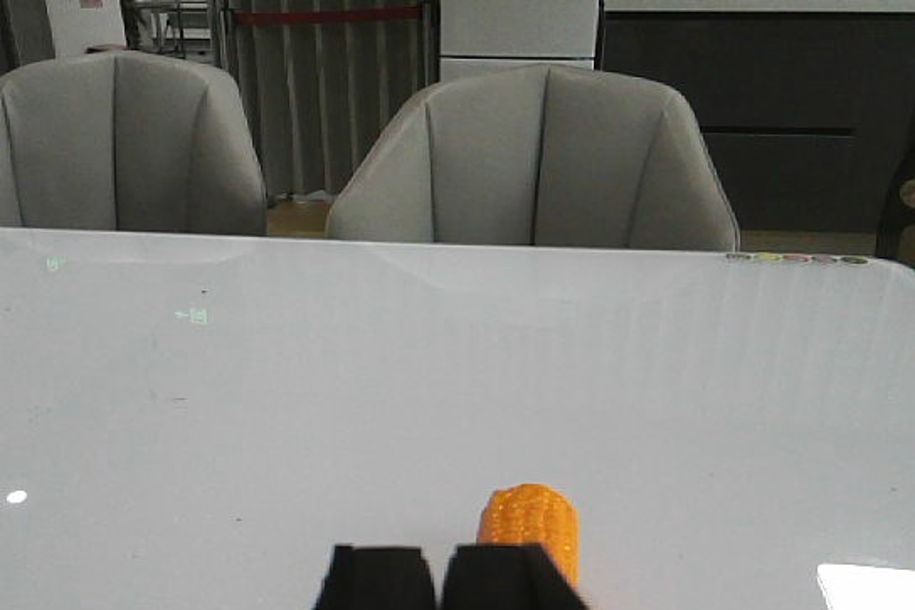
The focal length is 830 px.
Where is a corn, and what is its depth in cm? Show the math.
Pixel: (532, 523)
Edges: (488, 502), (578, 544)
Apparent size = √((578 - 488)² + (544 - 502)²) = 99 px
Actual size ≈ 4.5 cm
Depth = focal length · actual size / apparent size = 830 · 4.5 / 99 = 37.7 cm
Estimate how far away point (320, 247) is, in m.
0.89
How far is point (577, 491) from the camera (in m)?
0.47
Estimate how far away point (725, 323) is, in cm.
69.9
